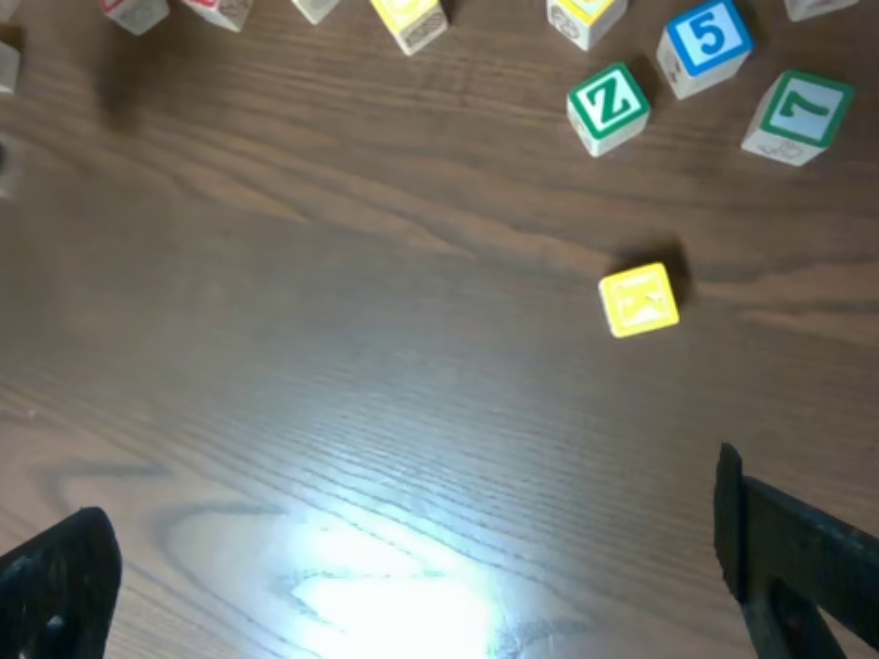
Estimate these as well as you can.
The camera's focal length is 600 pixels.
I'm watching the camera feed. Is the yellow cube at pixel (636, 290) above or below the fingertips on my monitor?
above
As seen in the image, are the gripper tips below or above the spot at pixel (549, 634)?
above
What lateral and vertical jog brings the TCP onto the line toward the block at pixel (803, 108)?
right: 0.18 meters, up: 0.05 meters
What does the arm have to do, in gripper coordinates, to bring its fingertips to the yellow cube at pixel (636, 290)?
right: 0.11 meters, down: 0.03 meters, forward: 0.20 meters
